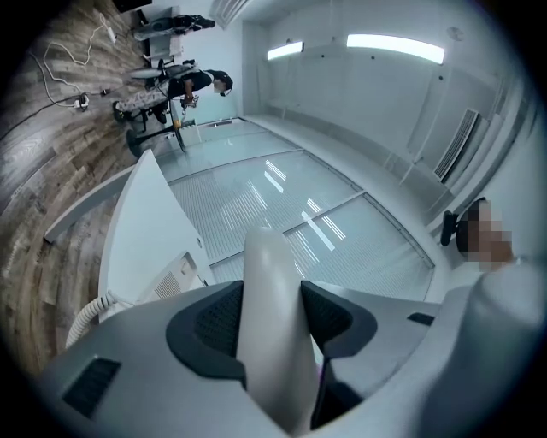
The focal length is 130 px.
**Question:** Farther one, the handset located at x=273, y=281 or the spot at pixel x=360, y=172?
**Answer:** The spot at pixel x=360, y=172.

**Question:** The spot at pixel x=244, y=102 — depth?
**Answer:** 317 cm.

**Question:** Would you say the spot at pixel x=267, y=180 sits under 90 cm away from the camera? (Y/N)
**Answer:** N.

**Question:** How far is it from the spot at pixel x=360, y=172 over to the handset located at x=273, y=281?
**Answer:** 197 cm.

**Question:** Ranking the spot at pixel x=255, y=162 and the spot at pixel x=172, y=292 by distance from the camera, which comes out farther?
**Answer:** The spot at pixel x=255, y=162.

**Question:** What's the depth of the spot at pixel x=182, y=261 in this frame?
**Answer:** 23 cm.

